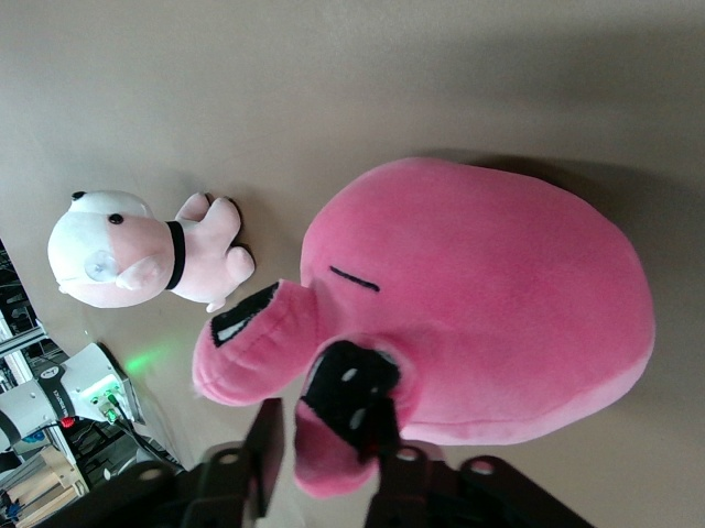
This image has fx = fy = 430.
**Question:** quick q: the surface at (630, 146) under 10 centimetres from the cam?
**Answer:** No.

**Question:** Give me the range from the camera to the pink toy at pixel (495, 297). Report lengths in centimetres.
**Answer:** Approximately 16.7 centimetres.

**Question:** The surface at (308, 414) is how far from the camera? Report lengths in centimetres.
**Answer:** Approximately 14.8 centimetres.

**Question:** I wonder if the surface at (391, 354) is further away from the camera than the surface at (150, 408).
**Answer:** No.

